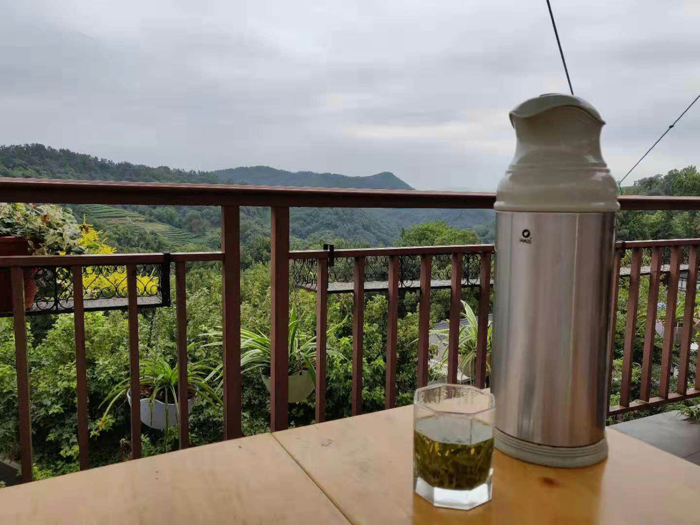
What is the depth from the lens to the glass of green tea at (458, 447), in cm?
56.1
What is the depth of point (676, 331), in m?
4.254
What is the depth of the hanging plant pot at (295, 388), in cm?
235.9
